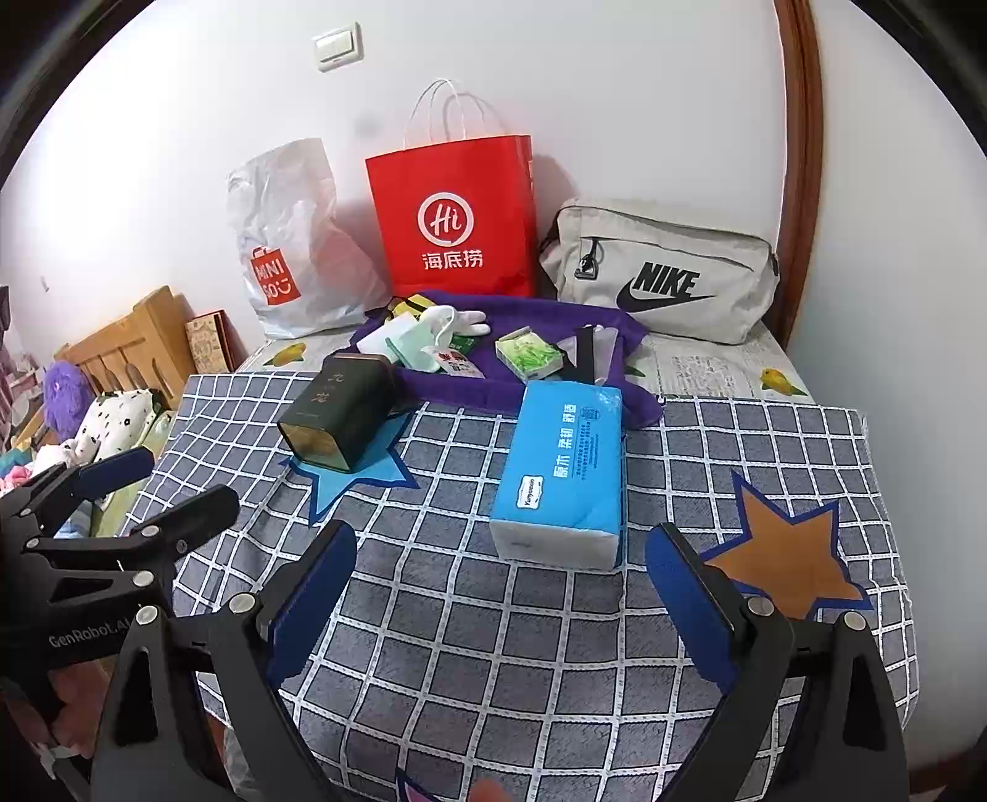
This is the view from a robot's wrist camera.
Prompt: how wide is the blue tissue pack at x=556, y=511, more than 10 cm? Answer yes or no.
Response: no

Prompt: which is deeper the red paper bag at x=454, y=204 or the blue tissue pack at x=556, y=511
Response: the red paper bag

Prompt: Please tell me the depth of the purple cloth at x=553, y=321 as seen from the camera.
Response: approx. 53 cm

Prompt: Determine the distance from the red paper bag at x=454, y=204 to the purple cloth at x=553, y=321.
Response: approx. 22 cm

